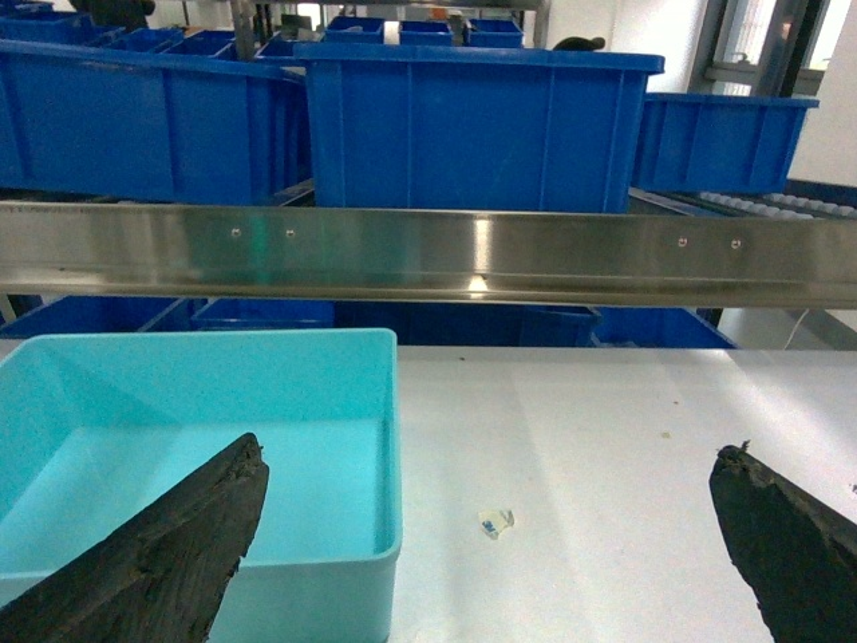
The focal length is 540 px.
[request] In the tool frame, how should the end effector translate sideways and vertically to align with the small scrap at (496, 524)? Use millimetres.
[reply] right: 31, down: 274
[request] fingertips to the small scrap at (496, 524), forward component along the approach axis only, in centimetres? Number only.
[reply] 21.1
